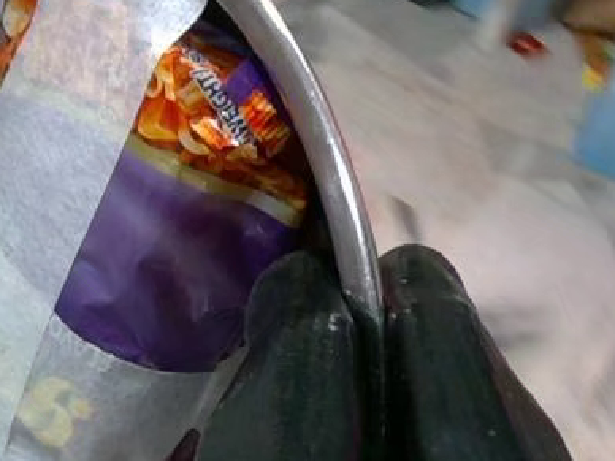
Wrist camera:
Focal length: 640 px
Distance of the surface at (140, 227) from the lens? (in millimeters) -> 105 millimetres
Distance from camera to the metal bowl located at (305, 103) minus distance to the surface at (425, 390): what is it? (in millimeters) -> 26 millimetres
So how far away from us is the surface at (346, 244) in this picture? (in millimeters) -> 88 millimetres
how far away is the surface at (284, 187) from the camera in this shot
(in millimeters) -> 102 millimetres
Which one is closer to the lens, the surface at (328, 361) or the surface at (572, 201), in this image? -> The surface at (328, 361)
